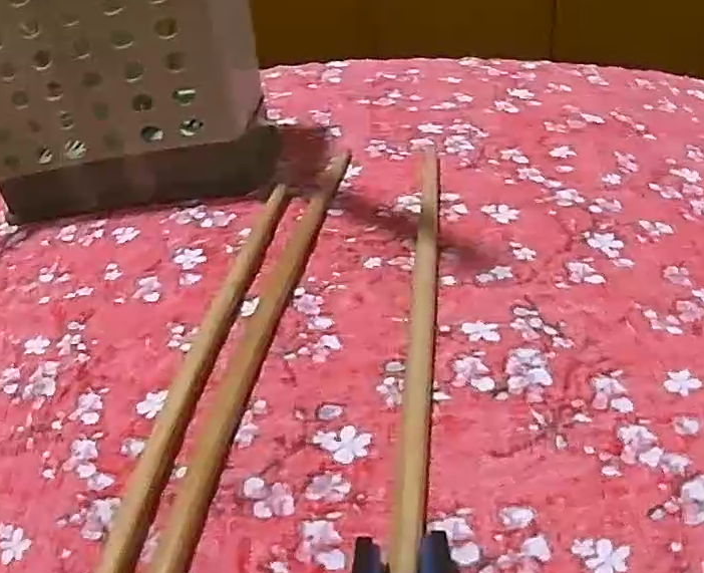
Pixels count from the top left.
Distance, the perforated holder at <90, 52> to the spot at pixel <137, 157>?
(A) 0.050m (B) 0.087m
A
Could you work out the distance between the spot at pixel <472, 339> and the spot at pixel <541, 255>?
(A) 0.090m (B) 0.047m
B
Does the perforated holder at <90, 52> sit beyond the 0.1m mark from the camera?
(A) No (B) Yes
B
